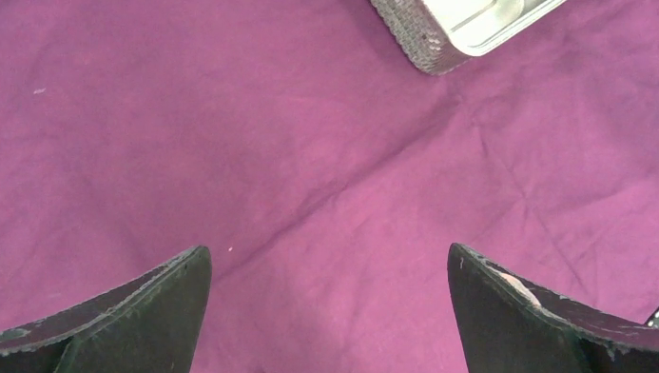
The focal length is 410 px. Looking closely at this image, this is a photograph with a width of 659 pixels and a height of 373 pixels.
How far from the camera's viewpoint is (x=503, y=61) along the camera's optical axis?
426 millimetres

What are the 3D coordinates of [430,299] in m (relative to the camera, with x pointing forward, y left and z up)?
(0.362, -0.090, -0.101)

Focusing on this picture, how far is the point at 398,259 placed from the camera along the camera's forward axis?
36.0 centimetres

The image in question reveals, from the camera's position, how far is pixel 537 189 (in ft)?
1.352

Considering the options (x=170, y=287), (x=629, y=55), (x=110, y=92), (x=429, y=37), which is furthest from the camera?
(x=629, y=55)

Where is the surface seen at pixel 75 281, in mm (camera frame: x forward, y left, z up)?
(290, 181, -68)

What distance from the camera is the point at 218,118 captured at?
33.6 centimetres

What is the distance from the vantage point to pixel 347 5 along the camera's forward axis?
0.386 m

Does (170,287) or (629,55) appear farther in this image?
(629,55)

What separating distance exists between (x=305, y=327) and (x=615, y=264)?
0.338 m

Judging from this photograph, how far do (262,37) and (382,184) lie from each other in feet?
0.537

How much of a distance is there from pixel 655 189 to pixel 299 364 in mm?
439

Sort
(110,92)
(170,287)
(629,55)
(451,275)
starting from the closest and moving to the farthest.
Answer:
(170,287), (451,275), (110,92), (629,55)

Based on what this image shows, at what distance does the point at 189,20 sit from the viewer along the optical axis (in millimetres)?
343

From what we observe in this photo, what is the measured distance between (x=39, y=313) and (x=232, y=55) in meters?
0.241

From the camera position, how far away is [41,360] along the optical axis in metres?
0.061

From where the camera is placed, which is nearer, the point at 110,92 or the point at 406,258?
the point at 110,92

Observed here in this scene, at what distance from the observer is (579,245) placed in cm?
41.7

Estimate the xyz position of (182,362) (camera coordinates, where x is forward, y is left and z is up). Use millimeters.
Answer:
(118, 43, -51)

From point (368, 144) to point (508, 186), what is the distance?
150 millimetres

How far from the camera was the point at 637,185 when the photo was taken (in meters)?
0.451

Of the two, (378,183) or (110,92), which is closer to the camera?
(110,92)

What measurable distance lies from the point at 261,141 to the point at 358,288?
148mm
